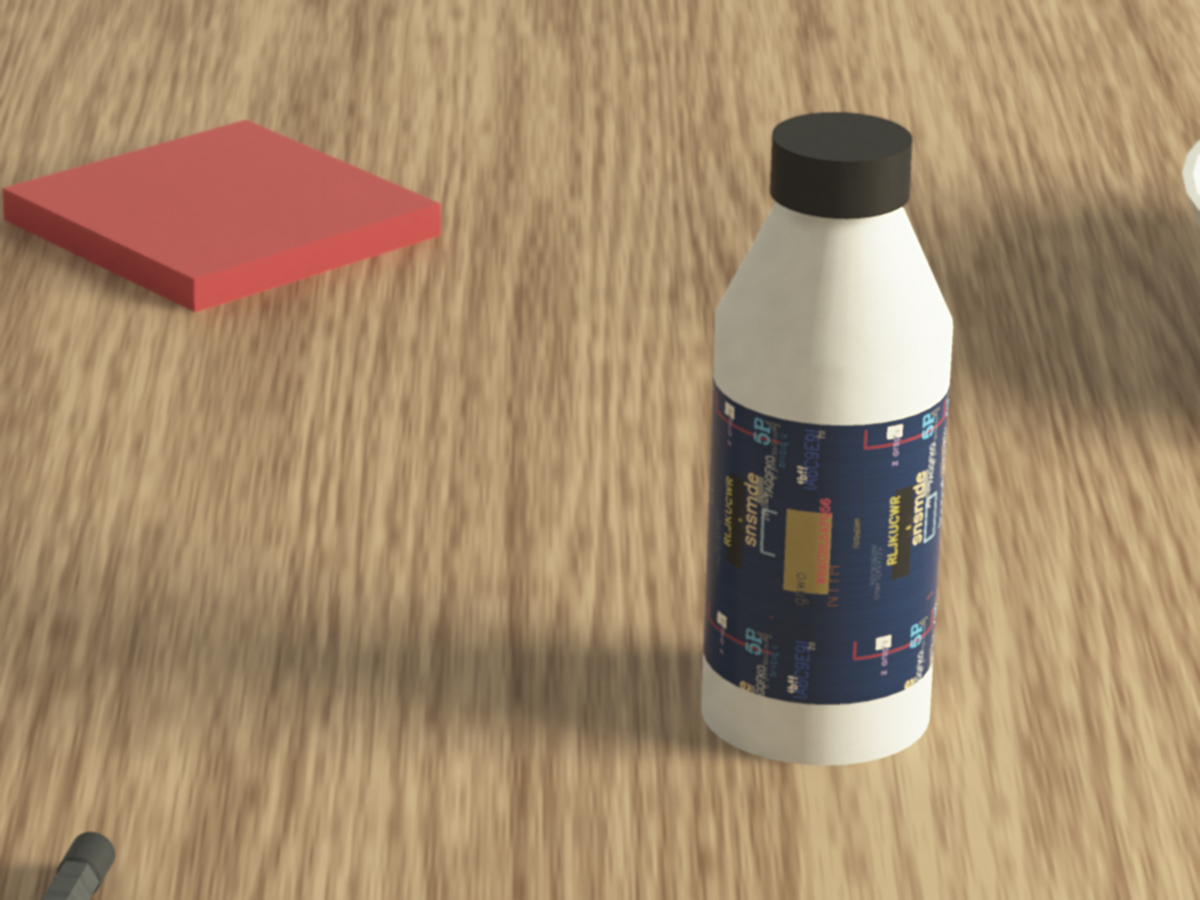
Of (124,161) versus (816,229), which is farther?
(124,161)

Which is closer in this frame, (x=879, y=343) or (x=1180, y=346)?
(x=879, y=343)

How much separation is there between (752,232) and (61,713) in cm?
34.0

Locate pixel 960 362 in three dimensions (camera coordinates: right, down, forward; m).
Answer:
(0.096, -0.023, 1.190)

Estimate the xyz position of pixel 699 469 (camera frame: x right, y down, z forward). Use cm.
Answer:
(2.5, 0.5, 112.4)

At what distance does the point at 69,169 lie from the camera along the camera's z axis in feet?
4.191

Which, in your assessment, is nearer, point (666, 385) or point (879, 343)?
point (879, 343)

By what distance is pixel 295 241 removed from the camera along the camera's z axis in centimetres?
123.1

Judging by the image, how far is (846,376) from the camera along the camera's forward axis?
3.103 feet

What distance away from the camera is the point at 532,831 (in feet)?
3.133

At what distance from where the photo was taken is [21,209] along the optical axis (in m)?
1.259

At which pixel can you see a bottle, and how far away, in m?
(827, 458), 0.954 m

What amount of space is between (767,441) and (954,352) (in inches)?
9.75

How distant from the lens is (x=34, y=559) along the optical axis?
1069 millimetres

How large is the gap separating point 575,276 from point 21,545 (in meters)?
0.221

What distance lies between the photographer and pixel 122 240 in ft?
4.033

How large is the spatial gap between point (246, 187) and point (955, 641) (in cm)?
31.5

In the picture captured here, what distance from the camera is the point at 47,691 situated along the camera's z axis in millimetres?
1008
